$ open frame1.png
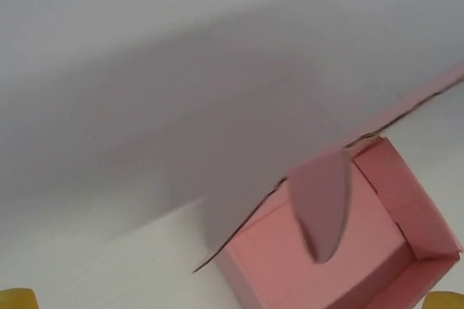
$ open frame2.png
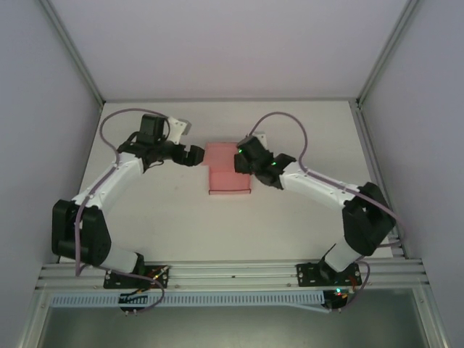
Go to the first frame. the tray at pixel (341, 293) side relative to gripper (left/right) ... Right.
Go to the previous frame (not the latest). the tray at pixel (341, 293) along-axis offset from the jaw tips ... 5.6 inches.
